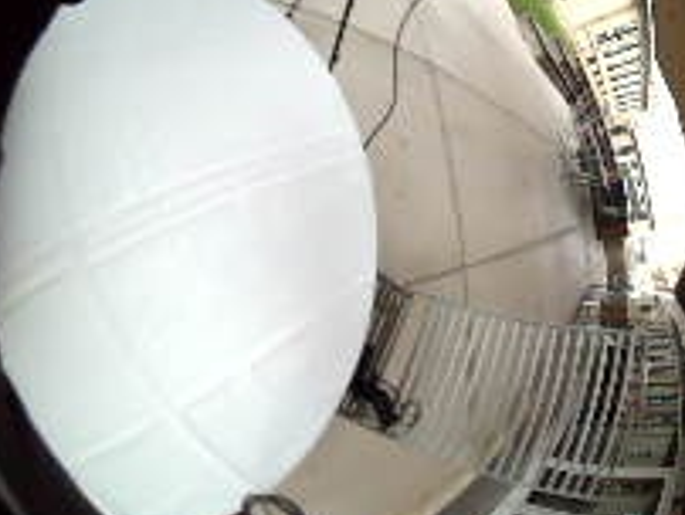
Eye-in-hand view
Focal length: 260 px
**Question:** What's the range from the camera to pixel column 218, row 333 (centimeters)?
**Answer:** Pixel column 218, row 333 sits about 23.2 cm away.

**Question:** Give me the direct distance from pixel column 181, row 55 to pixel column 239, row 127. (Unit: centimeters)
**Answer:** They're about 11.7 cm apart.

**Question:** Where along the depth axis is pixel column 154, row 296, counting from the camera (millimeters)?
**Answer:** About 205 mm.

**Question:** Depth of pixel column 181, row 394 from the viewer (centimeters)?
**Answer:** The camera is 20.9 cm from pixel column 181, row 394.

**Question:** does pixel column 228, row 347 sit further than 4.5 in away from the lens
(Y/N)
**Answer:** Y

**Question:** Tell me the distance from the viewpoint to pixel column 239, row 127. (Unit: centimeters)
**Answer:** 24.5 cm.

